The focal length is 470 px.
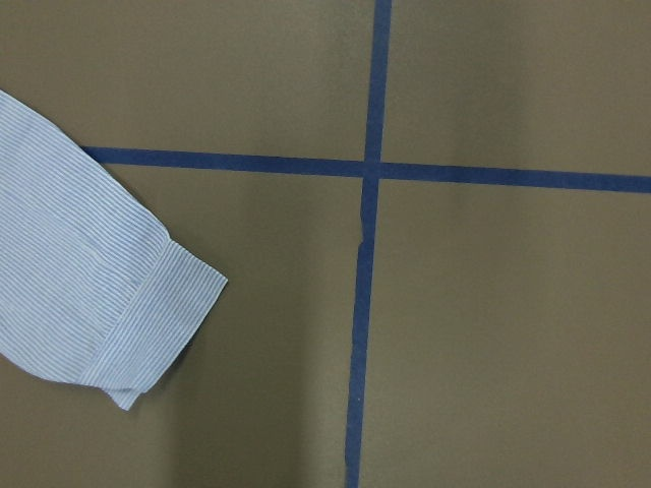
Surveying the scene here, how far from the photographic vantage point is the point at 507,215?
0.922 ft

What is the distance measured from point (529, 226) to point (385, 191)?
8.8 centimetres

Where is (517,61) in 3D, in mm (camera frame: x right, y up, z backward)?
(112, 107, -277)

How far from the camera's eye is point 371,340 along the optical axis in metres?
0.290

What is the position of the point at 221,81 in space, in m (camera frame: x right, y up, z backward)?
(-0.065, 0.099, -0.289)

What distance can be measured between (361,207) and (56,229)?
0.194m

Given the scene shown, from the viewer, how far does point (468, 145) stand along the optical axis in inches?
11.06

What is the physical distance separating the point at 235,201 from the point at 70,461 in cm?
20.4

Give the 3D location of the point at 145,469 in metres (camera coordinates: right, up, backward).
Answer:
(-0.117, -0.147, -0.305)

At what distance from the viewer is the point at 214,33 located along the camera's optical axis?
0.288m

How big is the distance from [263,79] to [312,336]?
16.1cm

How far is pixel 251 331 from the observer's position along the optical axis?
0.296m

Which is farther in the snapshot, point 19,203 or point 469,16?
point 19,203

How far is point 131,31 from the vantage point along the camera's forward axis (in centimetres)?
29.2

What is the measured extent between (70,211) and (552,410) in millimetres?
323

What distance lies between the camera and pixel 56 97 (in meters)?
0.297

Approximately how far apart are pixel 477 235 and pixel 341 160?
0.094m

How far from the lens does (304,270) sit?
0.955 ft

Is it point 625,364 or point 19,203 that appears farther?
point 19,203

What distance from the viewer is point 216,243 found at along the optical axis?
295 mm
